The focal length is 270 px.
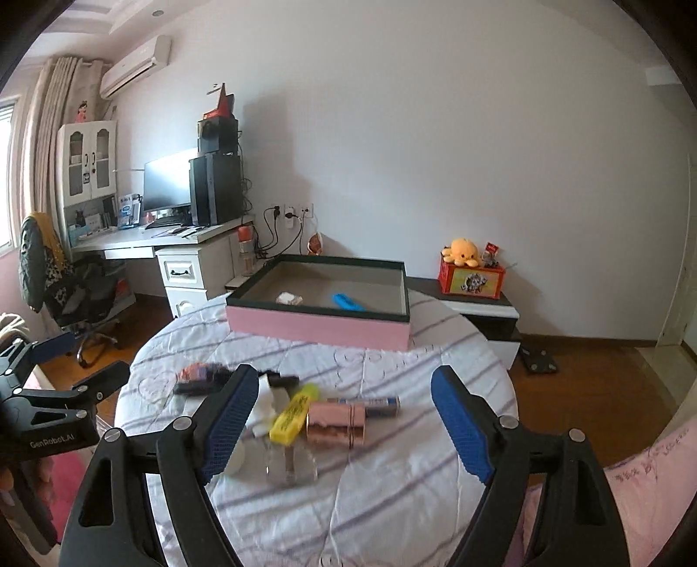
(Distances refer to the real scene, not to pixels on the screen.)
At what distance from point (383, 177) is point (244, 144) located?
33.01 inches

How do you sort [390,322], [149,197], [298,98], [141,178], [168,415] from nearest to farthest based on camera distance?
[168,415] < [390,322] < [298,98] < [149,197] < [141,178]

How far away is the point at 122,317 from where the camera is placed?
1729mm

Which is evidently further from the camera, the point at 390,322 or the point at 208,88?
the point at 208,88

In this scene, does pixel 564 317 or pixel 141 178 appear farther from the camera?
pixel 141 178

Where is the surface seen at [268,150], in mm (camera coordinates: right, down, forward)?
(-423, -845, 1324)

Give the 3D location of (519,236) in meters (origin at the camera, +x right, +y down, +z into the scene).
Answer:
(1.015, -0.357, 1.278)

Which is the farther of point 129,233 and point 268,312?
point 129,233

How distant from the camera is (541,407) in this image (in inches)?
40.28

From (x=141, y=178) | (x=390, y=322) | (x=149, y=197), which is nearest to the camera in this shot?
(x=390, y=322)

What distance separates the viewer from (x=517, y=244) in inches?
51.07

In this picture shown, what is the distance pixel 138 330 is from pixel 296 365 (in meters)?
1.94

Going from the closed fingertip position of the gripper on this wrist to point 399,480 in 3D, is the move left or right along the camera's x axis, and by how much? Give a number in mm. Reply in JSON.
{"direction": "right", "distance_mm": 49}

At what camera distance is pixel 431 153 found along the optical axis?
120.4cm

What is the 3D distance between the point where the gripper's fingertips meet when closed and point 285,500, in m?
0.15

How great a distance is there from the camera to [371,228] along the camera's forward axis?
1.42 meters

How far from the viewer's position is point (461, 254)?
120.4 centimetres

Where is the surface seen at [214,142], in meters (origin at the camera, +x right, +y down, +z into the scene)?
(-0.649, -0.793, 1.084)

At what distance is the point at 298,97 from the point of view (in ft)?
3.85

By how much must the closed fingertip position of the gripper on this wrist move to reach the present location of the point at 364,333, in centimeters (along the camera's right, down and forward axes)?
(2.9, 1.3, 24.6)

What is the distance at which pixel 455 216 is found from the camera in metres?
1.31

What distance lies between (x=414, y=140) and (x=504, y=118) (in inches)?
22.34

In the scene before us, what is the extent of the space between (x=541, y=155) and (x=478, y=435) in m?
1.71

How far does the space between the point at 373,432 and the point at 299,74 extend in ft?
5.48

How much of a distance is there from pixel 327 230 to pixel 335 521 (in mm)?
1426

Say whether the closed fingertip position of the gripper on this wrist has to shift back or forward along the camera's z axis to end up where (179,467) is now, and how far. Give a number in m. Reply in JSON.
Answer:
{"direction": "back", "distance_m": 0.078}

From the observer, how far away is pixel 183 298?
46.28 inches
